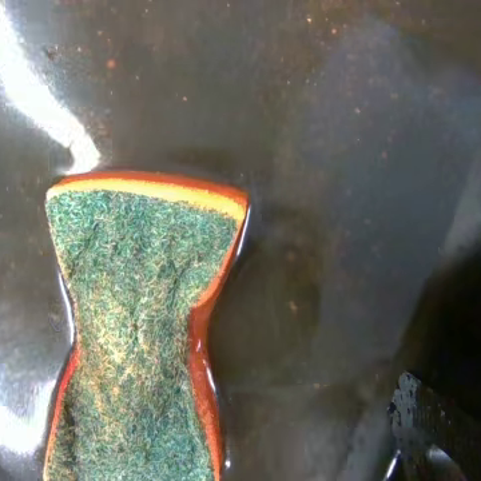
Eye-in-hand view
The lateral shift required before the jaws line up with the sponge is 0.7 cm left.
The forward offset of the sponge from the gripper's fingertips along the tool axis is 3.0 cm.
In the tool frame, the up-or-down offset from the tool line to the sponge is 2.7 cm up.
